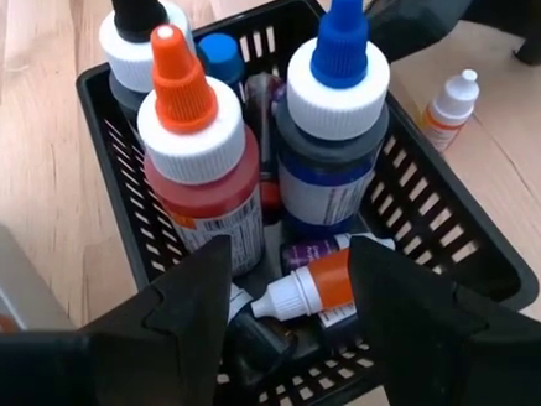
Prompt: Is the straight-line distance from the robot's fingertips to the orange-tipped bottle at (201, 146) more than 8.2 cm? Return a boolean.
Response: False

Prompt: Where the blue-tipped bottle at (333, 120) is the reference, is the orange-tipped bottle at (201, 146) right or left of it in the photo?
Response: left

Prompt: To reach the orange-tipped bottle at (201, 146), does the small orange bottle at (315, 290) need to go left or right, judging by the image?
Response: left

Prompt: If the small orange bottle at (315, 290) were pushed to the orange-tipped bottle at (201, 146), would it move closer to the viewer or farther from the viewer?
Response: closer

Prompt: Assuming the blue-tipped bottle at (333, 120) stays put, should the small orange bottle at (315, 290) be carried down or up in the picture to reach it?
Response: up

